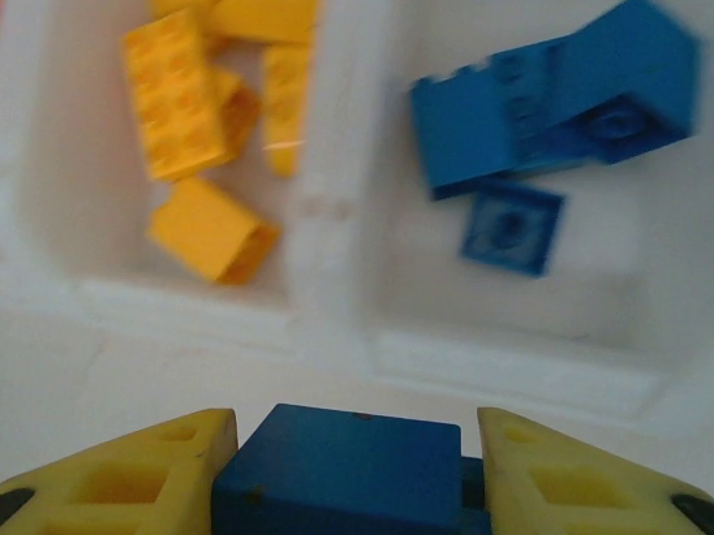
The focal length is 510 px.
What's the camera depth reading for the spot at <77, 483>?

Approx. 68 millimeters.

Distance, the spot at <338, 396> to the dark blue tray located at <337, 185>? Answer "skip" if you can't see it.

skip

